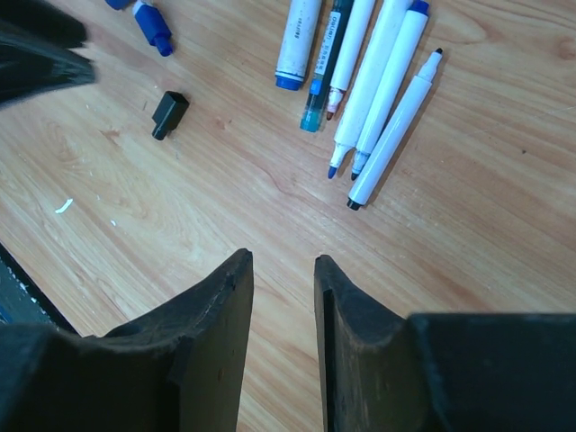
Side of the white pen at (419,87) with respect to the end effector: left or right? -> Right, judging by the image.
How far in the gripper's pointing direction does the white pen at (419,87) lie beyond the fingertips? -> Estimated 7.5 centimeters.
